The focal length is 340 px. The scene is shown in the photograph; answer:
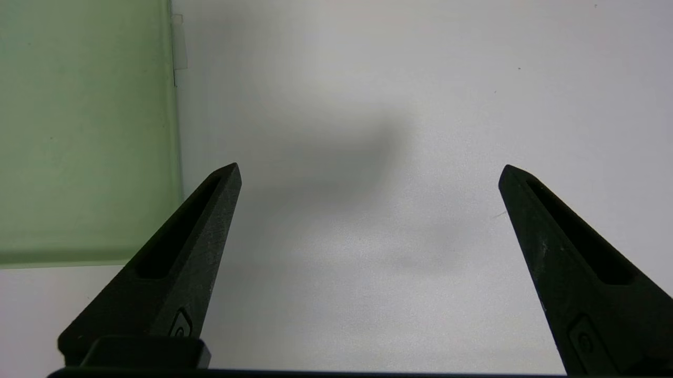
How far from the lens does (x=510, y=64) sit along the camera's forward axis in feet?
0.68

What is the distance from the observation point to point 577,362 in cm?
7.3

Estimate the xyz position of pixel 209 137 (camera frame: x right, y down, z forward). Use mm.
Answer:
(-77, -32, 201)

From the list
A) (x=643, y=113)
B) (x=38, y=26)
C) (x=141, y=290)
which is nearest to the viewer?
(x=141, y=290)

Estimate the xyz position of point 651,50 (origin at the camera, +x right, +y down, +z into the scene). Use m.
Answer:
(0.194, -0.087, 0.210)

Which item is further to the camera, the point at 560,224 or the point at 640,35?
the point at 640,35

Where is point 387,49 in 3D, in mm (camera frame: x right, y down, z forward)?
(28, -84, 202)

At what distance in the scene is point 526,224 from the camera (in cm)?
9.4

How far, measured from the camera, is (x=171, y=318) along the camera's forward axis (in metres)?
0.07

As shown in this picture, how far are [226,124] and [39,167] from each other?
11.1cm

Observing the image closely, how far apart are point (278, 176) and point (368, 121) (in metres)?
0.06

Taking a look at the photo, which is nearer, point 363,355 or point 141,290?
point 141,290

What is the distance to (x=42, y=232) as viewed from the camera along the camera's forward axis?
0.20 metres

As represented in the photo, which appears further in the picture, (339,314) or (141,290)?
(339,314)

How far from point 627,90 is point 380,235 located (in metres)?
0.18

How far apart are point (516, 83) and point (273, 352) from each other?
224mm

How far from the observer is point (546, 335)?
0.22m

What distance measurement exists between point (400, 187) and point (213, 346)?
0.15 metres

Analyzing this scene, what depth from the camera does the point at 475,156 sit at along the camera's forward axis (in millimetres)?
209

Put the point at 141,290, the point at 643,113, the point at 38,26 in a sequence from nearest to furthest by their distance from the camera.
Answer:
the point at 141,290 < the point at 38,26 < the point at 643,113

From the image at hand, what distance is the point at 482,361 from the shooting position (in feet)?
0.72

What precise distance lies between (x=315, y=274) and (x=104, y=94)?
0.16 m

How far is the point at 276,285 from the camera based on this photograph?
0.687 feet
